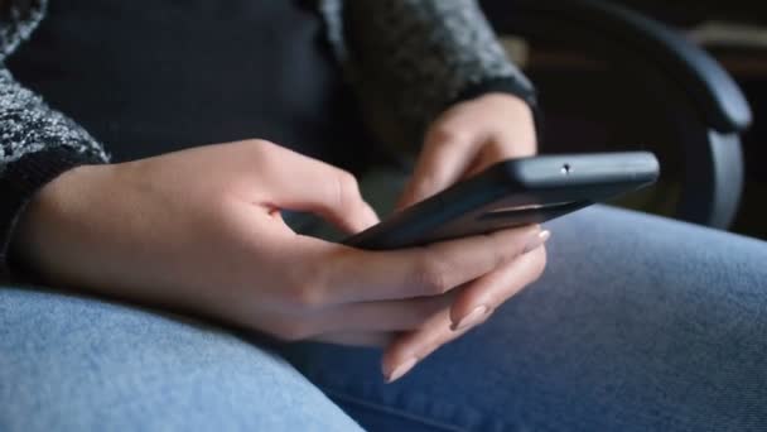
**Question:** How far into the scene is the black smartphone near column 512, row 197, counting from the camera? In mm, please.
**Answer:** About 354 millimetres from the camera.

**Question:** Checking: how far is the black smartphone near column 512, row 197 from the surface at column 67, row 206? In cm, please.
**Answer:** Somewhere around 17.8 centimetres.

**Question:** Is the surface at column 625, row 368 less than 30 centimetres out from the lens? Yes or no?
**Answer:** No

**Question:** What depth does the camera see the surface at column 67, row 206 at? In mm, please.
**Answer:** About 411 millimetres.

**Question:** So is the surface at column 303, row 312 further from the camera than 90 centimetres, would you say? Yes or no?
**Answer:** No

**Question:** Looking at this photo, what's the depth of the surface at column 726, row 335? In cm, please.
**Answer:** Maybe 47.9 centimetres.

